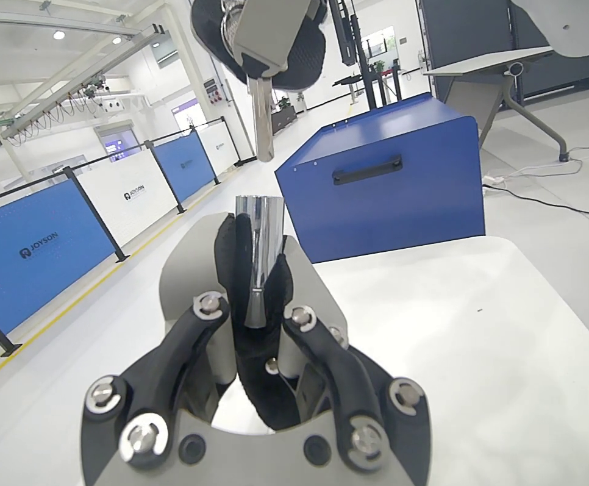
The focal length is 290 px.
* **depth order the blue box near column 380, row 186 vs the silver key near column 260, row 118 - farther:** the blue box
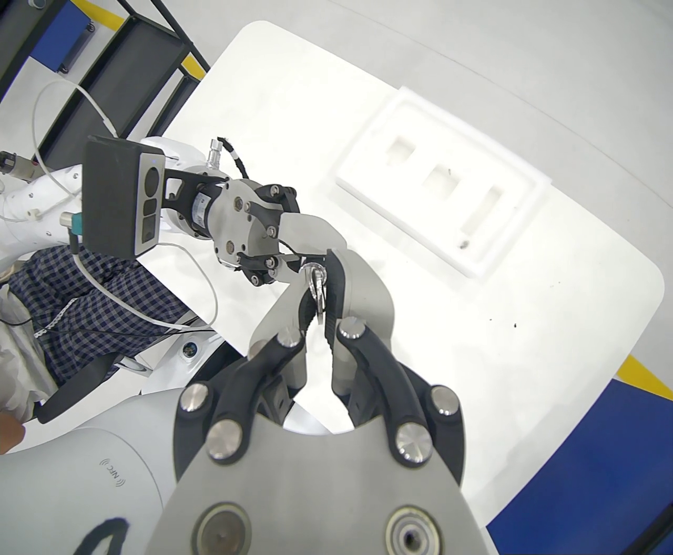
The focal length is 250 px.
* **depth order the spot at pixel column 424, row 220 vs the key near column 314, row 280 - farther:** the spot at pixel column 424, row 220
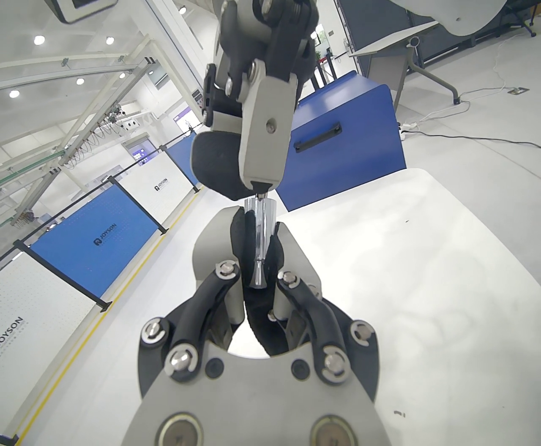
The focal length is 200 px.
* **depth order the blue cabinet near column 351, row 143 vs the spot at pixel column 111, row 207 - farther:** the spot at pixel column 111, row 207
